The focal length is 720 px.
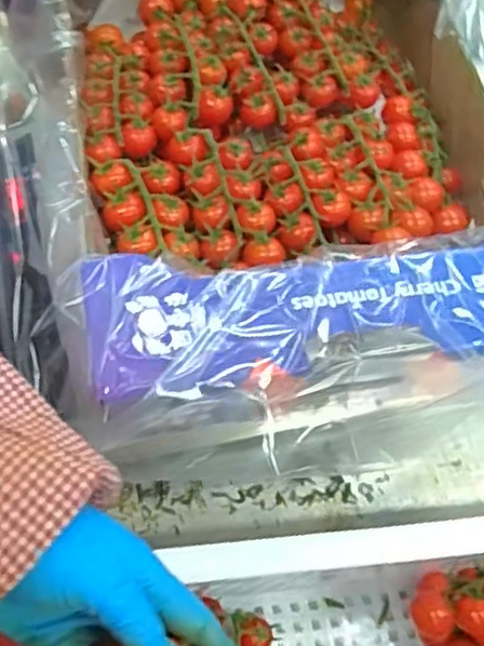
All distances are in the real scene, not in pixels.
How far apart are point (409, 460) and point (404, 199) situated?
0.751 feet

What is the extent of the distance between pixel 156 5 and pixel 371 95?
6.91 inches

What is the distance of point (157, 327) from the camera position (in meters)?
0.390

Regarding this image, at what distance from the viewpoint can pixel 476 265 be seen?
0.433m

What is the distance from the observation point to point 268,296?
1.307 feet

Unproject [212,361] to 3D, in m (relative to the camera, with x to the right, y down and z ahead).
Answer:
(-0.017, 0.019, 0.381)

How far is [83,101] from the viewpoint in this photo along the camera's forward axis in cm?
48.6

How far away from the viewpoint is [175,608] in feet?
1.031

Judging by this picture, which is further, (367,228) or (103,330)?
(367,228)

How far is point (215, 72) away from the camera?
509 millimetres

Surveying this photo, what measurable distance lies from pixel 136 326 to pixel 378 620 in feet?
1.002

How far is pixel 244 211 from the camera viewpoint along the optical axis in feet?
1.538

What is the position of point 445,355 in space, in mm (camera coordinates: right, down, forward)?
(111, 16, 417)

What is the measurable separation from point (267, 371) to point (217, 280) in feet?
0.192

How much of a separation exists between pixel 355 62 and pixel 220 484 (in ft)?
1.111

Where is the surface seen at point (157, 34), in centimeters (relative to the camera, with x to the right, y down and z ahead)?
(-6.4, -21.9, 52.3)

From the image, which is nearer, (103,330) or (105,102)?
(103,330)

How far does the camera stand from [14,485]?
284mm

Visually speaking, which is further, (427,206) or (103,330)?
(427,206)

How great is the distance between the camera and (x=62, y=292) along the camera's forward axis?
38.7cm

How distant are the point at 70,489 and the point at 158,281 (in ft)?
0.464
